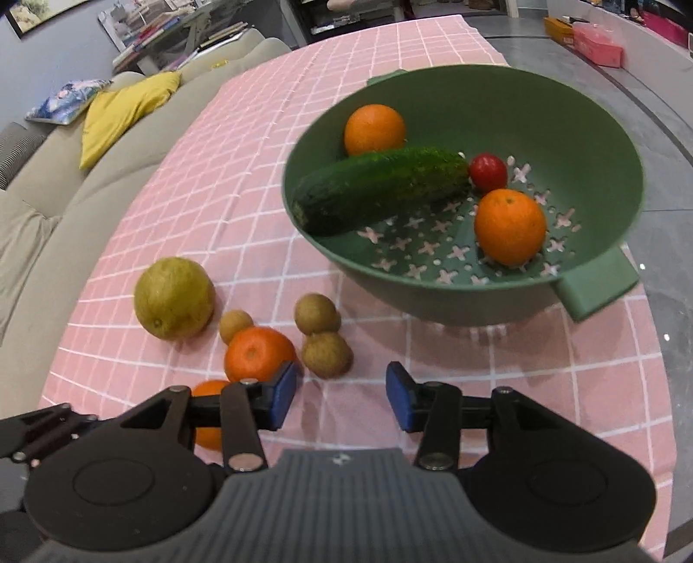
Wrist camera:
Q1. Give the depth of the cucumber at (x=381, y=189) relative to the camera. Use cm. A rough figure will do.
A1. 14 cm

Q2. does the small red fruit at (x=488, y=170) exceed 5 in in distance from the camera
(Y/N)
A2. Y

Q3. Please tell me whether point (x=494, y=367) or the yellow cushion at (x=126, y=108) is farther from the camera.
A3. The yellow cushion at (x=126, y=108)

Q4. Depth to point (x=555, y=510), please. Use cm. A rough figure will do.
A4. 4 cm

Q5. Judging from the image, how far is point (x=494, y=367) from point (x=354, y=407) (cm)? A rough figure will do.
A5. 8 cm

